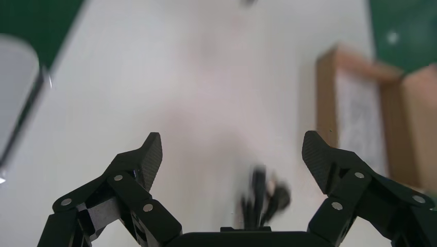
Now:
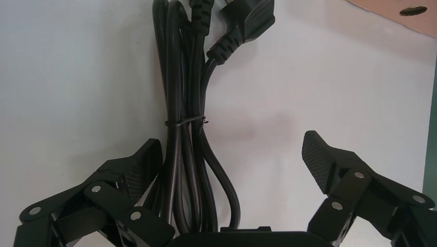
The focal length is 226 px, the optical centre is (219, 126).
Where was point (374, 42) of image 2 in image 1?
hidden
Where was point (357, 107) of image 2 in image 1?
hidden
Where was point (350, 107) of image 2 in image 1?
hidden
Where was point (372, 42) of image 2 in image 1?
hidden
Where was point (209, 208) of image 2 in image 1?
out of view
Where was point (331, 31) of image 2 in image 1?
hidden
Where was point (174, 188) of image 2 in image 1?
out of view
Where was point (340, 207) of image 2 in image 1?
on the gripper
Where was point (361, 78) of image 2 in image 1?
hidden
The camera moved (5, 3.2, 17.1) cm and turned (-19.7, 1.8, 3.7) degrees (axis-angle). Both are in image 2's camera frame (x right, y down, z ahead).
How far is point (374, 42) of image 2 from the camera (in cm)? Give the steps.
Same point in image 1: hidden, so can't triangulate
Estimated depth: about 23.1 cm
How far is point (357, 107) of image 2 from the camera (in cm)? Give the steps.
Same point in image 1: hidden, so can't triangulate
Estimated depth: about 22.5 cm
